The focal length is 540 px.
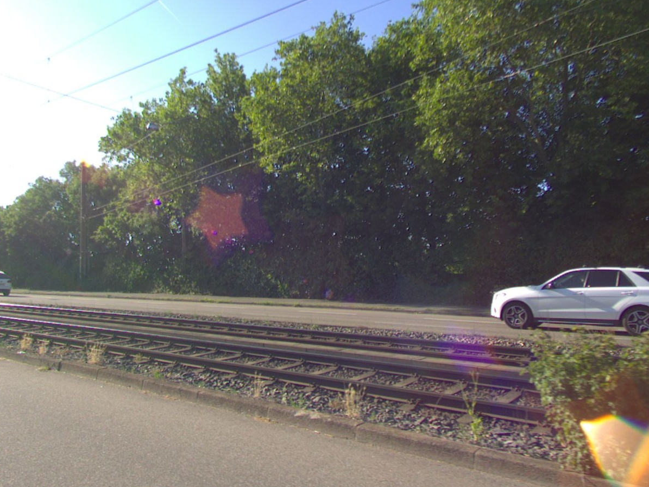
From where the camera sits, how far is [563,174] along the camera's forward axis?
22.2m

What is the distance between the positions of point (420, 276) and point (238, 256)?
12.9 meters

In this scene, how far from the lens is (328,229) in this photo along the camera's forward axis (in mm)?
31408

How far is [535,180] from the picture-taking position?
23570mm

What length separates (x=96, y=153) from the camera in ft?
117

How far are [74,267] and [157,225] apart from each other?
12263 millimetres

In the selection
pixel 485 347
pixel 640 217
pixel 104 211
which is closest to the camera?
pixel 485 347

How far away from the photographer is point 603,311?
14.7m

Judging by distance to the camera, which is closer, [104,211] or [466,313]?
[466,313]

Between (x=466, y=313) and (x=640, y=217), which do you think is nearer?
(x=466, y=313)

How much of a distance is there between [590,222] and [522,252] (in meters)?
3.37

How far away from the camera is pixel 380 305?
26995 mm

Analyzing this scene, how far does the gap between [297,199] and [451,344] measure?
19867 mm

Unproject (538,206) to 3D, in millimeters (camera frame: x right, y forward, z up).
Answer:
(9108, 24383, 1509)

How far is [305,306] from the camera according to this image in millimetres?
27483

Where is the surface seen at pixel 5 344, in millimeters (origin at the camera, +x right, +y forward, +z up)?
(-6126, 9814, -1876)

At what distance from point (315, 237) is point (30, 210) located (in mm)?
34216

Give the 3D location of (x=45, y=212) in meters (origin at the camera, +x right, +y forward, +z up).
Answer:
(-26.68, 49.53, 2.92)

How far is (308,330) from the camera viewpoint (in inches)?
529

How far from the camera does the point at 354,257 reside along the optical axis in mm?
30609

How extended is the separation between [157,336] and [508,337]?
8016 mm

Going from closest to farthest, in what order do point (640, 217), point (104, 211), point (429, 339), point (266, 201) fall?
point (429, 339)
point (640, 217)
point (266, 201)
point (104, 211)

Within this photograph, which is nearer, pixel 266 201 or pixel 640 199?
pixel 640 199
